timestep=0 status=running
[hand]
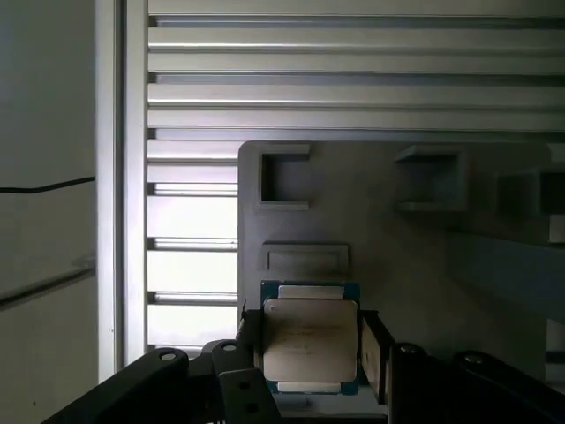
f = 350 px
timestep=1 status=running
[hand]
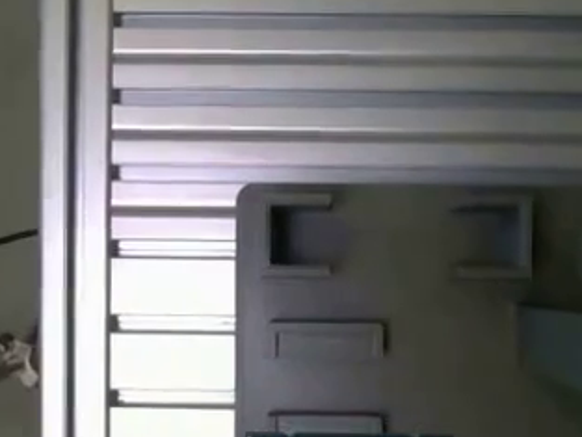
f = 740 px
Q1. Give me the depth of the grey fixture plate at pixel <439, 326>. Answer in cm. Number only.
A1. 37.5

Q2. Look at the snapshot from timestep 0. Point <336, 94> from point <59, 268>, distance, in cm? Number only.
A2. 119.2

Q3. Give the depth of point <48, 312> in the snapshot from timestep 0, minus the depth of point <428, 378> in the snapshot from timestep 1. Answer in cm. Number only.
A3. 75.6

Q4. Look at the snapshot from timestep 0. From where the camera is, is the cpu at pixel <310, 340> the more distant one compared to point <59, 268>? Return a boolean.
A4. false

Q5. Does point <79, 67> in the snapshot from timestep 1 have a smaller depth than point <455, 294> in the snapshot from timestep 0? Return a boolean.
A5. false

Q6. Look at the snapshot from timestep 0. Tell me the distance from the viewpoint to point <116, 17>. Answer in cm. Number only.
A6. 24.7

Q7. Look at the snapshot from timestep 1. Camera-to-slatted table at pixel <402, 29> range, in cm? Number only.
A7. 39.3

